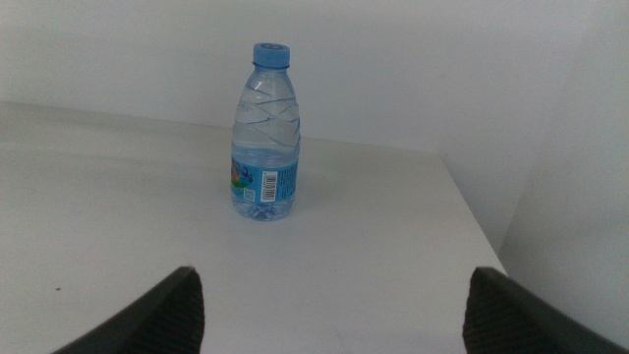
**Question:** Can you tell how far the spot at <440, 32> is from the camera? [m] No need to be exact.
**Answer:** Somewhere near 0.58 m.

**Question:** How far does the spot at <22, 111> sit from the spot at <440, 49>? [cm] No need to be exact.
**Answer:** Somewhere around 58 cm.

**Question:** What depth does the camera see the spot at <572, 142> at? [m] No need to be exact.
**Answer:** Close to 0.58 m.

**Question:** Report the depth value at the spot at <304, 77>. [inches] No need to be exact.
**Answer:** That's 24 in.

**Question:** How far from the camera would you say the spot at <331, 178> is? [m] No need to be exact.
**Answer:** Approximately 0.56 m.

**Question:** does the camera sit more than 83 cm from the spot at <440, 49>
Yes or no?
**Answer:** No

